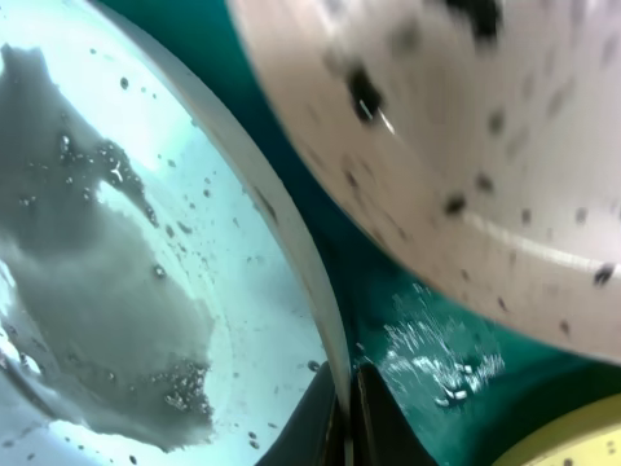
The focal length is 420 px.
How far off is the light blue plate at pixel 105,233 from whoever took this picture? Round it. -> 5 inches
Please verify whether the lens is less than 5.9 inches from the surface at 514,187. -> yes
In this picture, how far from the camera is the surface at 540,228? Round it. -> 4 inches
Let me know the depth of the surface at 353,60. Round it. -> 4 inches
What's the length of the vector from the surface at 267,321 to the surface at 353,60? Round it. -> 3 inches
